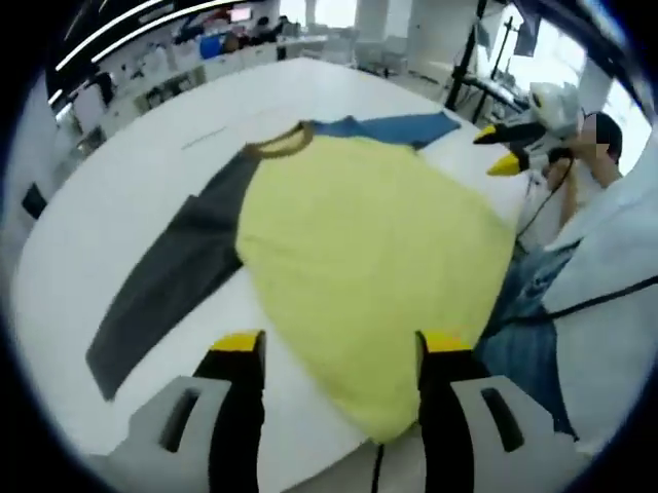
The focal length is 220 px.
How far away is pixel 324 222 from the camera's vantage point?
0.268 m

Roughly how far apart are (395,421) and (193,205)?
0.362 m

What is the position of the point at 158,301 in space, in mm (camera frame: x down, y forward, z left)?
(76, 187, 219)

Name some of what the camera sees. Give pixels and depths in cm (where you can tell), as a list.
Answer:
- olive-brown collar [280,142]: 35.8 cm
- garment [360,267]: 23.8 cm
- large white table [123,195]
- dark grey sleeve [170,282]: 20.2 cm
- blue sleeve [386,128]: 41.7 cm

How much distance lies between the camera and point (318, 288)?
220 mm

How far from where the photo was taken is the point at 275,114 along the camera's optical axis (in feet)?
1.432

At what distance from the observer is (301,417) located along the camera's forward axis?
0.148 m

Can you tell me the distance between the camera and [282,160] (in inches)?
12.99

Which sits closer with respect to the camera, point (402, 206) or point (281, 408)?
point (281, 408)

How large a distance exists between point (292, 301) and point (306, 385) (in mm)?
86

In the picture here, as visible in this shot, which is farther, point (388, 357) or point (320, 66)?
point (320, 66)

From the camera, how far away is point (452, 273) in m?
0.242

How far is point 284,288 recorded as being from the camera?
21.5cm

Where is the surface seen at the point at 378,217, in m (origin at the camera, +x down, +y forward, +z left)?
(-0.028, 0.280, -0.050)

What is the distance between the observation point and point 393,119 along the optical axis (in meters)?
0.450

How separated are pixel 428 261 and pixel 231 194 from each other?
0.279 meters

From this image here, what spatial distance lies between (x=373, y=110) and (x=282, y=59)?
3.572m

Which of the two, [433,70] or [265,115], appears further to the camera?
[433,70]
